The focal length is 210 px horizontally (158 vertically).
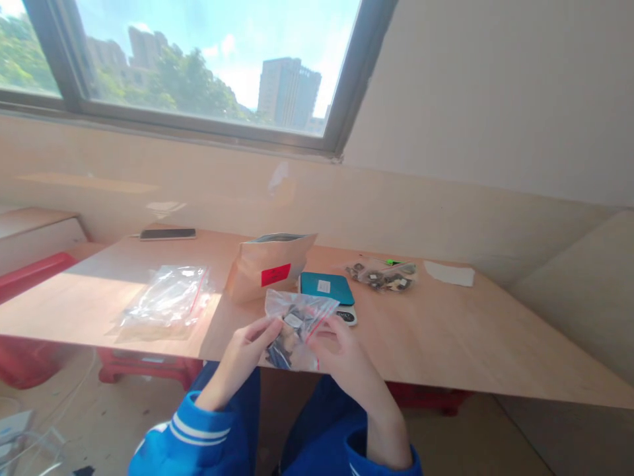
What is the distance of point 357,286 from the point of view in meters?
0.603

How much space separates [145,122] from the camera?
20.84 inches

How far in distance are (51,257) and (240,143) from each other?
0.790 meters

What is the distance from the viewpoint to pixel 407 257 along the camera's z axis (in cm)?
83.8

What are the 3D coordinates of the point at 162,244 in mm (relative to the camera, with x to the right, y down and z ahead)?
(-479, 29, 597)

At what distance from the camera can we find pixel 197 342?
352 mm

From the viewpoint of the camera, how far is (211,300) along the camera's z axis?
445 millimetres

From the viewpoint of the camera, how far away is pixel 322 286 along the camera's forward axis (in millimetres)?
541

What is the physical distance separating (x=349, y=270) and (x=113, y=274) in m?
0.623

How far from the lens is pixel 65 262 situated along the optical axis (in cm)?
59.5

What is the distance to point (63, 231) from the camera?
619mm

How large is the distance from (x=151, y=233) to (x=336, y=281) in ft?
1.999

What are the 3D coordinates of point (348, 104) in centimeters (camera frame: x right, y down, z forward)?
(7.6, -44.6, 54.7)

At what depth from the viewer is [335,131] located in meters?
0.584

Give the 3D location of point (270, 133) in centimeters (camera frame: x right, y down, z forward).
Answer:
(-13.1, -38.5, 57.8)

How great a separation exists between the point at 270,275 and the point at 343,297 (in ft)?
0.647
